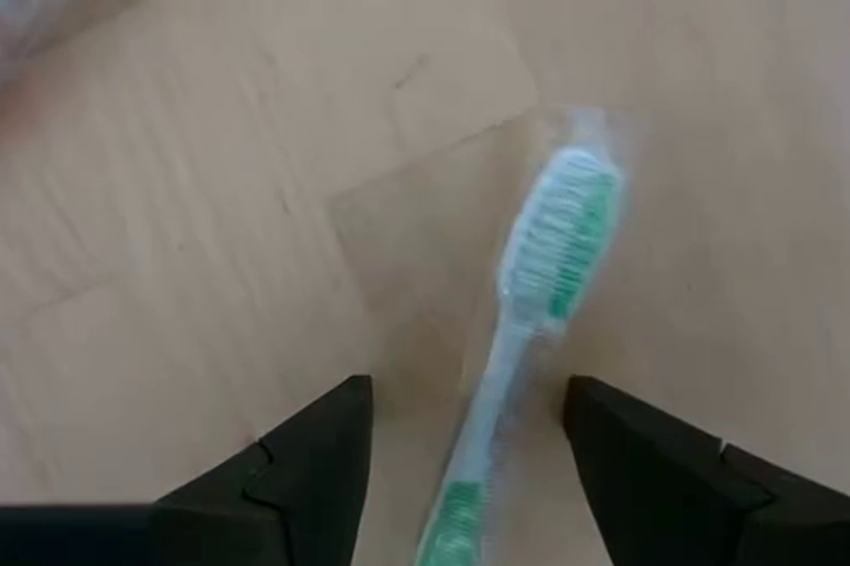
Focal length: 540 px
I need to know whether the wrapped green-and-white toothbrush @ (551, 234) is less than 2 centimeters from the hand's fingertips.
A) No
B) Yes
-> A) No
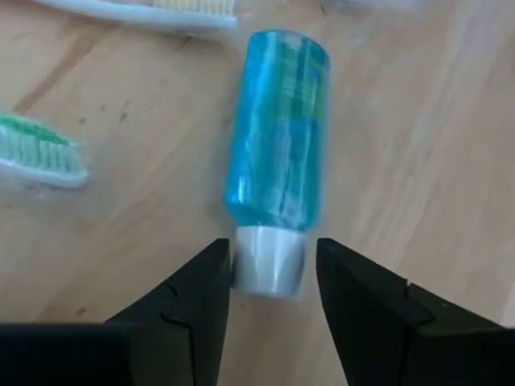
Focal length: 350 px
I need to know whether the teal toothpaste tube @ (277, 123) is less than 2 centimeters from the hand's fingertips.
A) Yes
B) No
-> B) No
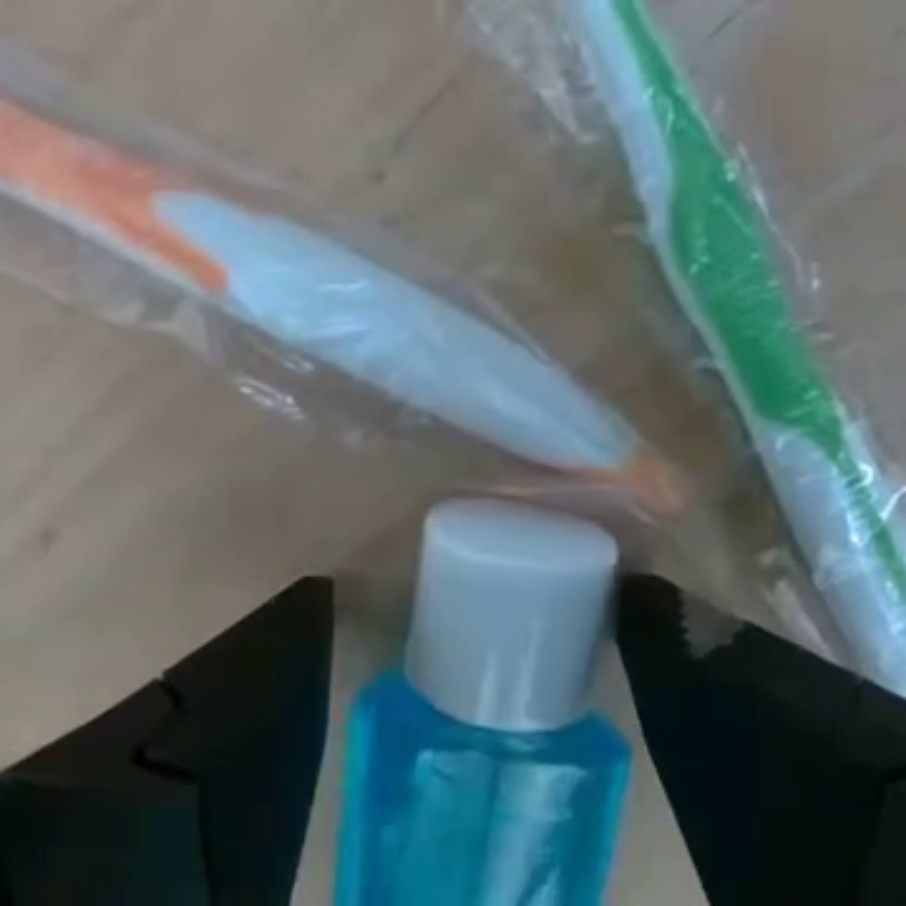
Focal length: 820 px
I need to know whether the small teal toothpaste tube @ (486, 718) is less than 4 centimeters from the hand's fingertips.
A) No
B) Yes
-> B) Yes
